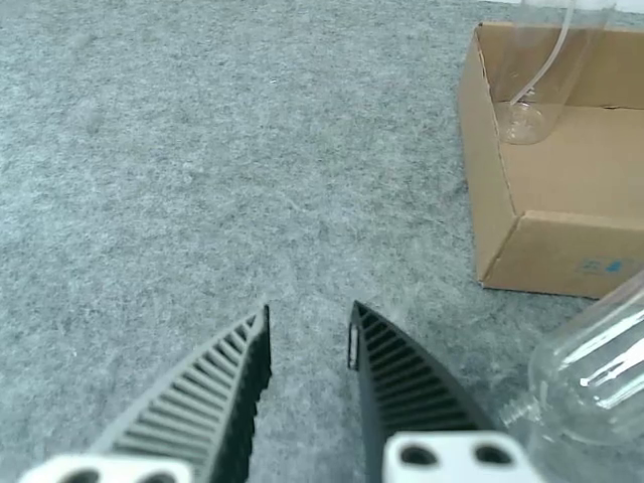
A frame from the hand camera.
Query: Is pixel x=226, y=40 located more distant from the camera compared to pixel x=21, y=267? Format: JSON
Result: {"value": true}
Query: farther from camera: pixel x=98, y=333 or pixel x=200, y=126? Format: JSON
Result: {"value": "pixel x=200, y=126"}
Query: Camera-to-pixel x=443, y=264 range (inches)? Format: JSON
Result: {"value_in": 9.4}
